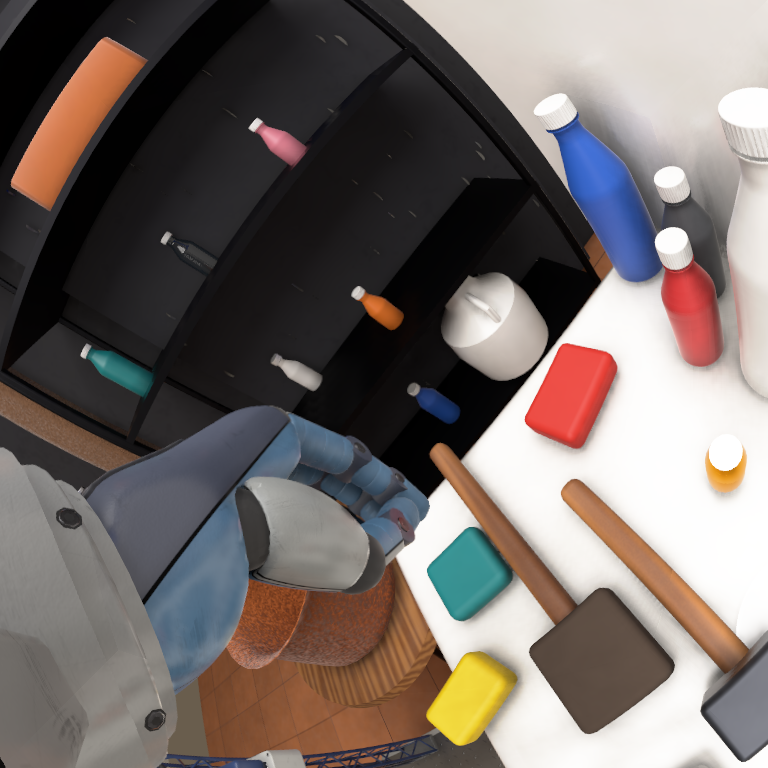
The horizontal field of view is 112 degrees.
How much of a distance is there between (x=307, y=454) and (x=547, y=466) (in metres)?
0.275

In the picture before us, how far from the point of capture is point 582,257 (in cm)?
100.5

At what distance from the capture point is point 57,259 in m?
0.656

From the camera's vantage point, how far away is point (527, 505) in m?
0.329

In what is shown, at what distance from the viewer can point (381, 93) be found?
0.879 m

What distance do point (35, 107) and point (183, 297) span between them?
0.731 m

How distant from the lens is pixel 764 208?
10.6 centimetres

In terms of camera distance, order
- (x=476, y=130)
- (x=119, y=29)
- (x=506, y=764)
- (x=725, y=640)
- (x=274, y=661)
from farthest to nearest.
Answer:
1. (x=274, y=661)
2. (x=476, y=130)
3. (x=119, y=29)
4. (x=506, y=764)
5. (x=725, y=640)

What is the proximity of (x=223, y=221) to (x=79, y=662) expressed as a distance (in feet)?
3.497

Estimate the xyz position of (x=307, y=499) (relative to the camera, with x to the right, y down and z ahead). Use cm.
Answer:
(-1.7, 2.5, 8.3)

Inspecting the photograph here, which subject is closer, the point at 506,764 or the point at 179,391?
the point at 506,764

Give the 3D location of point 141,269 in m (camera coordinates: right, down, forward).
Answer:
(-0.645, -0.304, 0.879)

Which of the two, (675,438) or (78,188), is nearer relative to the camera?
(675,438)

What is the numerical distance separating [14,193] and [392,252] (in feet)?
3.702

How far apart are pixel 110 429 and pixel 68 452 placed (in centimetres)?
52.8

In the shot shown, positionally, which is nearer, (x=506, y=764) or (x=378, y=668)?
(x=506, y=764)

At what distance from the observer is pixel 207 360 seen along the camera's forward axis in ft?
3.488

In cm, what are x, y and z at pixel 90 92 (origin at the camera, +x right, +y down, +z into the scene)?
(-56.3, -55.9, 45.4)

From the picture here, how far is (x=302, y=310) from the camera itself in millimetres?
1102

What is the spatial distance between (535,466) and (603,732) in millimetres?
245

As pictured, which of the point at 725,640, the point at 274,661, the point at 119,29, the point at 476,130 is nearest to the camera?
the point at 725,640

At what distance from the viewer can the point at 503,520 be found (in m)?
0.321

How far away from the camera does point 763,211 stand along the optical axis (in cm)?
10.8
